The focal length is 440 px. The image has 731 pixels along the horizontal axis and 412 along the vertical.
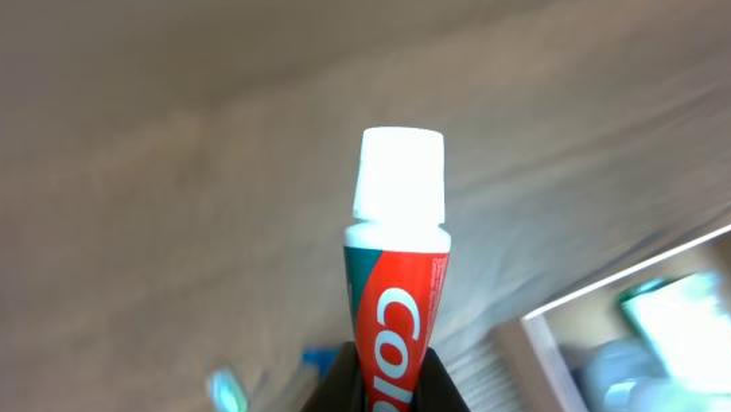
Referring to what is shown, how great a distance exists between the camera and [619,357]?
316 millimetres

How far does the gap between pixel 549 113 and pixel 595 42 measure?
96mm

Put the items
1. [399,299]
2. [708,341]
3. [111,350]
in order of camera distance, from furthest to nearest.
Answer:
1. [111,350]
2. [708,341]
3. [399,299]

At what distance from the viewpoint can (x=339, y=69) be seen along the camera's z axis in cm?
43.0

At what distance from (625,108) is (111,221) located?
47.7 cm

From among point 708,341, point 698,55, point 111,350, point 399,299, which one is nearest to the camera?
point 399,299

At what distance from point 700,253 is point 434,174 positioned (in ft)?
1.188

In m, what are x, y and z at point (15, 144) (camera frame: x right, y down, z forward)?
(-0.336, -0.059, 0.431)

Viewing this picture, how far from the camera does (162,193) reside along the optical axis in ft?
1.316

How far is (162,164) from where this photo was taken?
411 mm

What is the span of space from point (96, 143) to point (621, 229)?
0.481m

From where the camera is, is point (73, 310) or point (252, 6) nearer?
point (73, 310)

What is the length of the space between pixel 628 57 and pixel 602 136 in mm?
94

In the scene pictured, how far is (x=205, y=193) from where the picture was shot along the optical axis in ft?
1.304

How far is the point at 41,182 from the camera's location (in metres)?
0.415

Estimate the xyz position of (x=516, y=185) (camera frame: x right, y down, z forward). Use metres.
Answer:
(0.131, -0.018, 0.375)

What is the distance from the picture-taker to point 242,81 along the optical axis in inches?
17.11

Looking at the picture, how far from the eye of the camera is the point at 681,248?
1.110ft

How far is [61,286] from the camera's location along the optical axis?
1.242 ft

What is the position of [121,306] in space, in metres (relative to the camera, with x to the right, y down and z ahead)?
(-0.202, 0.083, 0.368)

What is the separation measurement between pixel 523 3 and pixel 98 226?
18.06 inches

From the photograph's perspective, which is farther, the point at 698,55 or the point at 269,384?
the point at 698,55

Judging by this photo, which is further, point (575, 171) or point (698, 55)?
point (698, 55)
